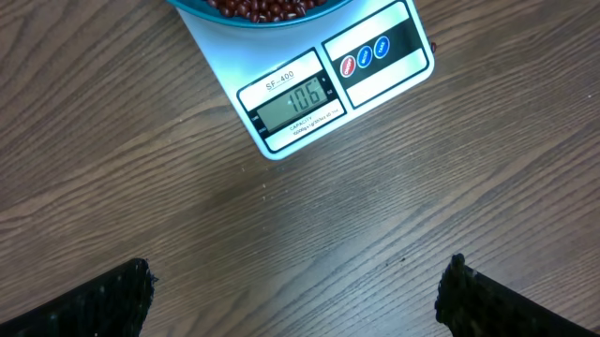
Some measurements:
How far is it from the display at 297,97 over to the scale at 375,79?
I get 62 millimeters.

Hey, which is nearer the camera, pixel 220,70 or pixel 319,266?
Pixel 220,70, by the look of it.

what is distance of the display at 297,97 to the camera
The display at 297,97 sits about 233 millimeters away.

